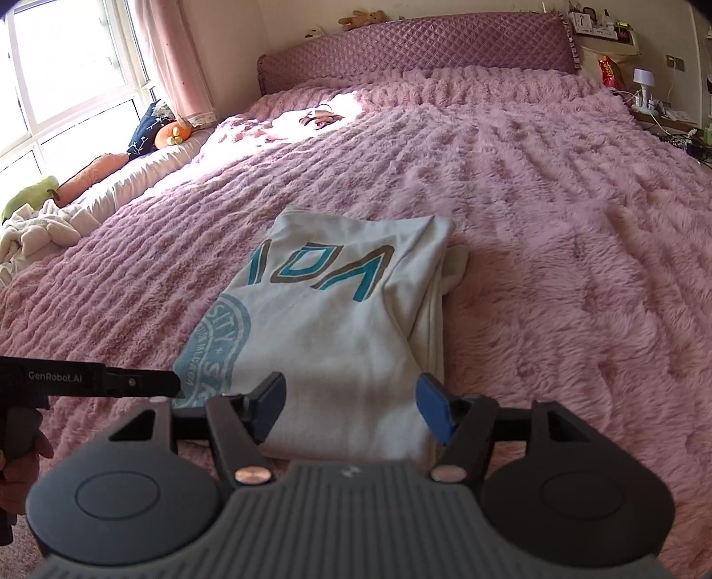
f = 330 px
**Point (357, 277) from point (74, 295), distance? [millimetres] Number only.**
664

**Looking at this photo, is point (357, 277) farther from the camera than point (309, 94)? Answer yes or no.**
No.

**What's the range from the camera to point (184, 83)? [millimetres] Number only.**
1326

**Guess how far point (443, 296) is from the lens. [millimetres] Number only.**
300

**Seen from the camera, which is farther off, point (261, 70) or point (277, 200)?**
point (261, 70)

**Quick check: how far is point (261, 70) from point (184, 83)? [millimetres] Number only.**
817

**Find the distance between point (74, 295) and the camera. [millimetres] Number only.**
551

